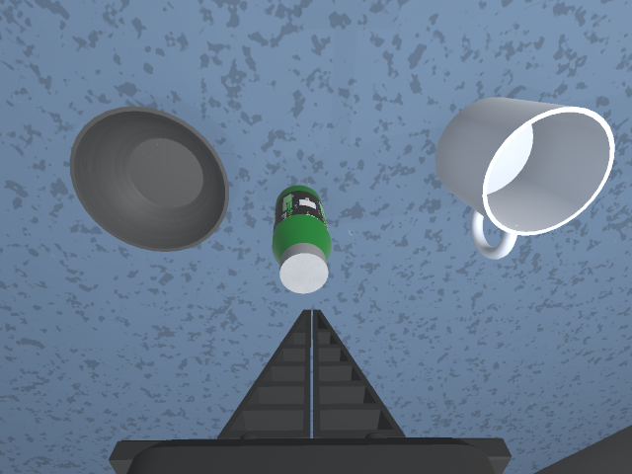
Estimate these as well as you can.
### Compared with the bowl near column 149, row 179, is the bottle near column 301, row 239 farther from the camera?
No.

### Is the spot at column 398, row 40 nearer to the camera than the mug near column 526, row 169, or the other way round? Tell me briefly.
the spot at column 398, row 40

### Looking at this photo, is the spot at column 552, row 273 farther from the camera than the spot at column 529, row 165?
Yes.

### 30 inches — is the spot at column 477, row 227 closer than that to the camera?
Yes.

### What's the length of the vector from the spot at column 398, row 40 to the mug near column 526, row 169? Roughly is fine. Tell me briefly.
6 inches or so.

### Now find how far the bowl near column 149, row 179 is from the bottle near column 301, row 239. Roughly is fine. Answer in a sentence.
They're about 6 inches apart.

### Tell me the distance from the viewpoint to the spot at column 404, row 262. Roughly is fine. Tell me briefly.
About 13 inches from the camera.

